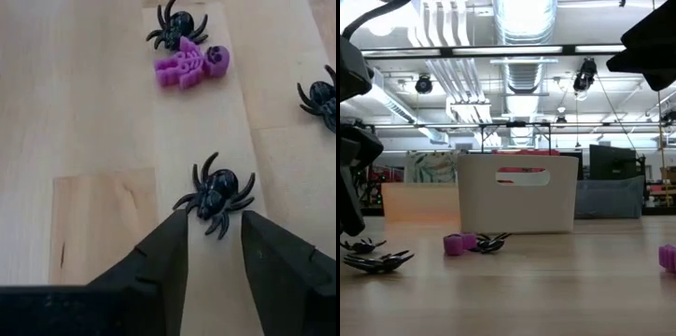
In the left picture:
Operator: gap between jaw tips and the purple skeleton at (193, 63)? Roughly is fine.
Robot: 0.07 m
